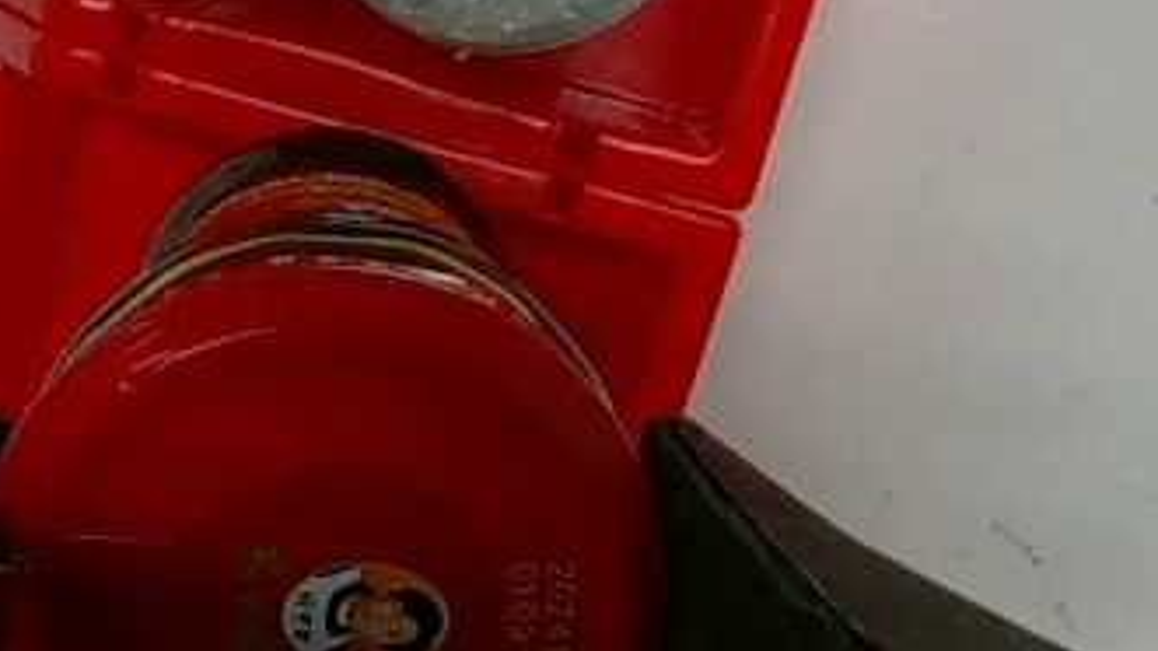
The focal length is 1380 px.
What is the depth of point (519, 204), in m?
0.261
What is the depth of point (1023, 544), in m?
0.343
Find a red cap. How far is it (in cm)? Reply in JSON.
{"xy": [330, 512], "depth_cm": 11.9}
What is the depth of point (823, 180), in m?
0.331
